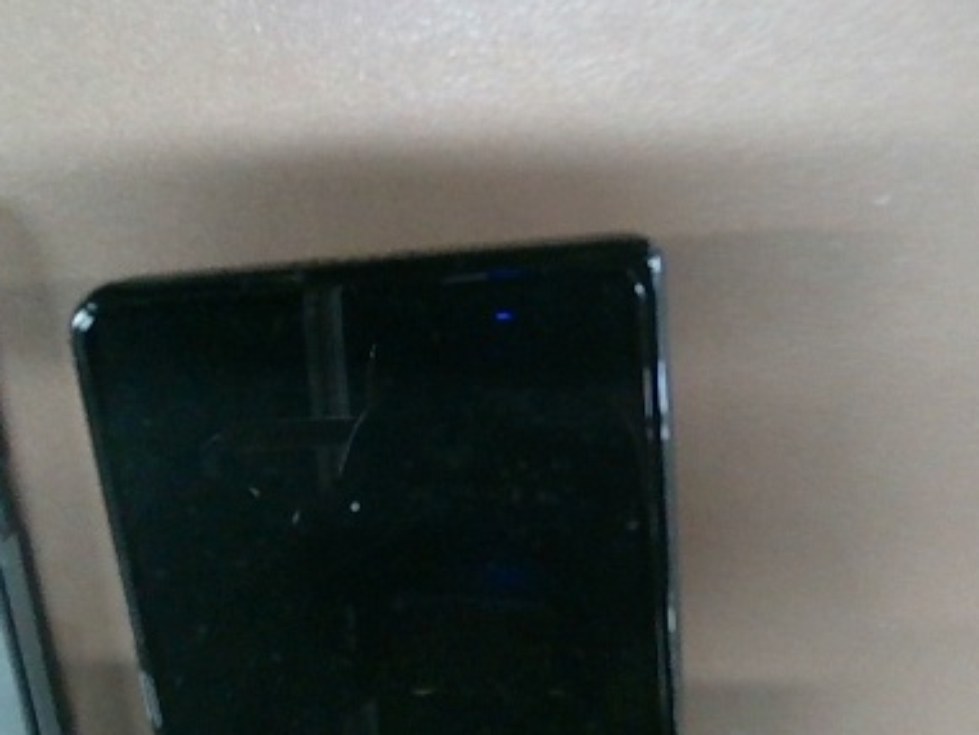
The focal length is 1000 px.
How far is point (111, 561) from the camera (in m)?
0.16
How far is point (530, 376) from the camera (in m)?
0.12
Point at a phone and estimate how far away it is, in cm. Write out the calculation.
Position in the image: (386, 471)
Edges: (148, 679), (673, 634)
Size in pixels = √((673 − 148)² + (679 − 634)²) = 527 px
Real size ≈ 7.2 cm
Distance = focal length × real size / size in pixels = 1000 × 7.2 / 527 = 13.7 cm
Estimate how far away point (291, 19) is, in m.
0.14
